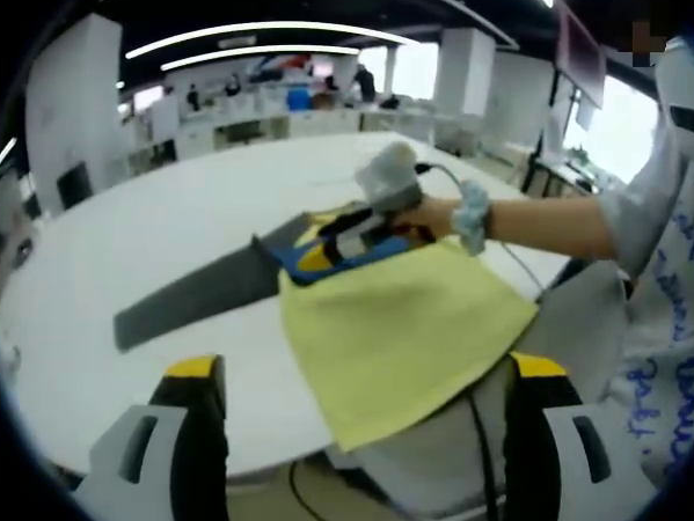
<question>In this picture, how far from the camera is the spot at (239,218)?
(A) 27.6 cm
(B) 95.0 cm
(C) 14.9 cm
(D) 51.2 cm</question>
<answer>D</answer>
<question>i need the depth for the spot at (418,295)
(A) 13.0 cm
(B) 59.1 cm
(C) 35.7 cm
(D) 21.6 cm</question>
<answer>C</answer>
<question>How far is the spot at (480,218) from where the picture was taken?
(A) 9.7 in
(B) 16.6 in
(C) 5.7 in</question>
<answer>A</answer>
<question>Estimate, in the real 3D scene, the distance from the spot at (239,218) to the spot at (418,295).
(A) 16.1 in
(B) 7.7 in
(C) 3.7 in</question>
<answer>A</answer>
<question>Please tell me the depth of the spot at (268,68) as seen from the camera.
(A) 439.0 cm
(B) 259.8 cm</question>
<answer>A</answer>
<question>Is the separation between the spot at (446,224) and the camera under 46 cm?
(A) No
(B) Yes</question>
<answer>B</answer>
